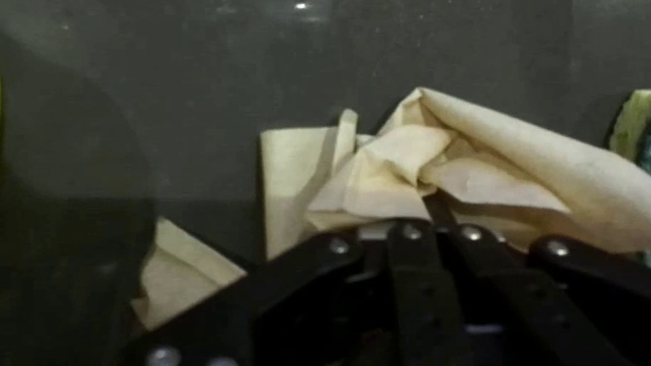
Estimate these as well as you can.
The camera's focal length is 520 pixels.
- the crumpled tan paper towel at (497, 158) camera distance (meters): 0.152
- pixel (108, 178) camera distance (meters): 0.163
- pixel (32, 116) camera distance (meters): 0.154
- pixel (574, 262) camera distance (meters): 0.116
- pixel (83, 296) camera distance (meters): 0.170
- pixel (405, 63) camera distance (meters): 0.174
